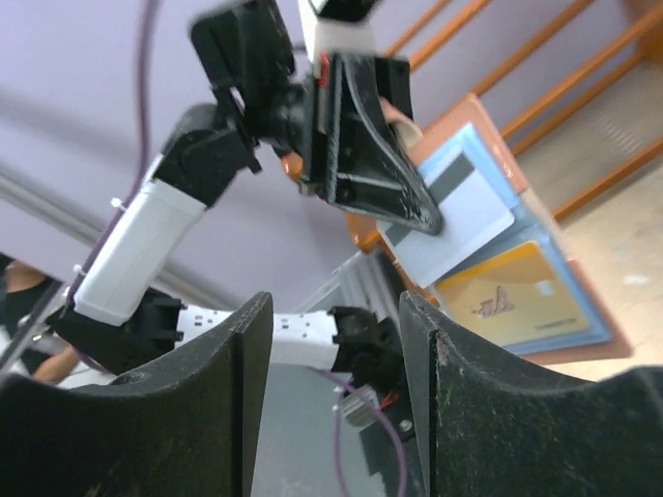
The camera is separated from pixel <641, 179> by 0.518 m.
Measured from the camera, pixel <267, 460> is 0.706 m away.
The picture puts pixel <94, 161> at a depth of 0.628 m.
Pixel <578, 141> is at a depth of 0.616 m.
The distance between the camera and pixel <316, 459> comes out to 0.633 m.
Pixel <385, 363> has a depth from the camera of 0.560 m.
